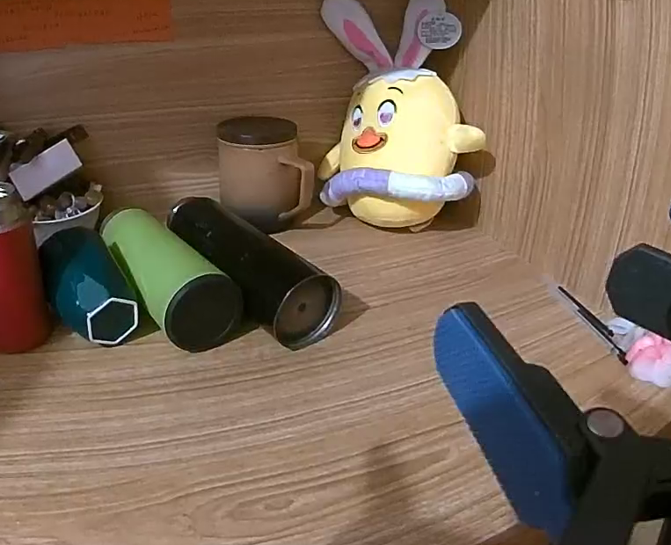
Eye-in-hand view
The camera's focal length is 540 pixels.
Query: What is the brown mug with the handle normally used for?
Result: It is normally used for holding and drinking beverages such as coffee or tea.
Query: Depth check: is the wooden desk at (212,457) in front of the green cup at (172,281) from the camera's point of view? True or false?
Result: True.
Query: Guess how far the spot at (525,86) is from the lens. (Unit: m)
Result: 0.510m.
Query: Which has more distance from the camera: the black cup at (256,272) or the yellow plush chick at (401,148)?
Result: The yellow plush chick.
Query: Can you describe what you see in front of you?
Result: I see a wood-grain surface with wood-grain panels behind it and to the right. Several cups and tumblers in red, teal, green, black and brown are on the left and toward the back, beside a yellow plush chick with bunny ears. My blue and black gripper reaches in from the lower right.
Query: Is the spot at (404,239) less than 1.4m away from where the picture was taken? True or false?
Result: True.
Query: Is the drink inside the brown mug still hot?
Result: I can't tell from the photo whether there is a drink in the mug or how hot it is.
